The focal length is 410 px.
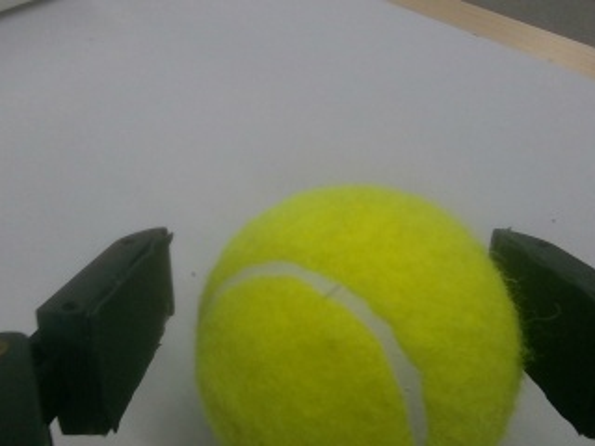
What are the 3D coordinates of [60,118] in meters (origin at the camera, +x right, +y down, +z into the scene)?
(-0.106, -0.047, 0.178)

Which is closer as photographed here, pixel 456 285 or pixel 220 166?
pixel 456 285

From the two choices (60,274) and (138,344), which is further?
(60,274)

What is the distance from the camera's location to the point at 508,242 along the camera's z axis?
8.7 cm

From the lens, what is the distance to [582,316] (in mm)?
70

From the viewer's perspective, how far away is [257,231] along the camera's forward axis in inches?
2.87

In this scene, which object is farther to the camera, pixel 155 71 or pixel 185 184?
pixel 155 71

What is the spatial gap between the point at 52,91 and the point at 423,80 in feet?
0.611

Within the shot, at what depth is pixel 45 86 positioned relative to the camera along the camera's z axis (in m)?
0.191

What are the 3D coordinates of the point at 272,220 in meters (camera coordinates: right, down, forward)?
(-0.005, -0.001, 0.074)

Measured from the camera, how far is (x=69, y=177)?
0.158 metres

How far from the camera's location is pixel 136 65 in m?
0.207

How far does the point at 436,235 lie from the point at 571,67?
27.4 cm

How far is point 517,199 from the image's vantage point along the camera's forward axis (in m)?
0.169

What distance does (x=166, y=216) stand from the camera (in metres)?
0.150

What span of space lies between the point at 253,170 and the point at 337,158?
3.7 centimetres

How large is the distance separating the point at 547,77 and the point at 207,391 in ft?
0.814

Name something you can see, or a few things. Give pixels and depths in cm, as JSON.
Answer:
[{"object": "tennis ball", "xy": [361, 322], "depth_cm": 6.2}]
